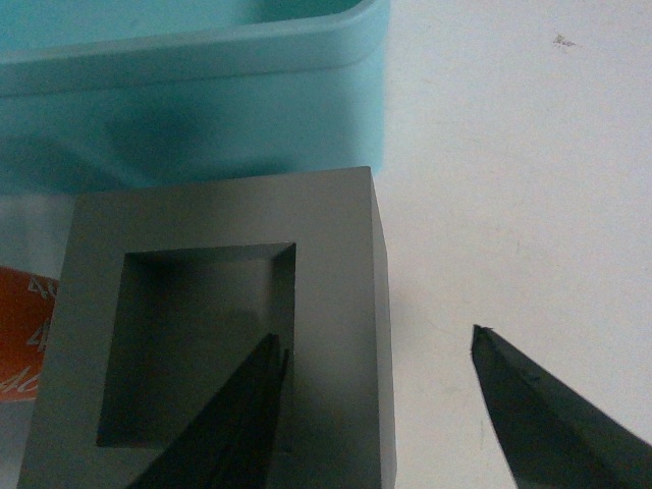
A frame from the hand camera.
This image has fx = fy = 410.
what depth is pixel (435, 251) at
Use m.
0.182 m

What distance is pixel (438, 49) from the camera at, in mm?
213 mm

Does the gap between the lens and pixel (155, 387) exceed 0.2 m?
no

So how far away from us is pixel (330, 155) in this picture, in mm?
160 mm

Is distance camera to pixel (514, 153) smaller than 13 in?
yes

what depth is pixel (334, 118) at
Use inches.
5.3 in

